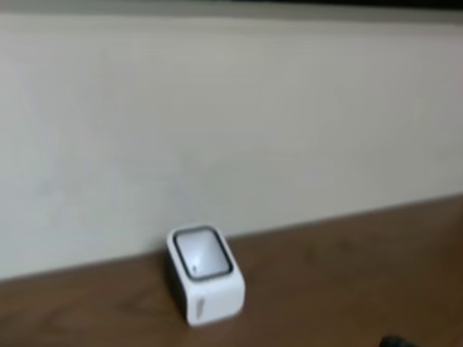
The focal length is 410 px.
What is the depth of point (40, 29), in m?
0.445
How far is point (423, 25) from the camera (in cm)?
64.2
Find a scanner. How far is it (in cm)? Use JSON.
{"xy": [205, 277], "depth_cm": 56.3}
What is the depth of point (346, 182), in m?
0.788
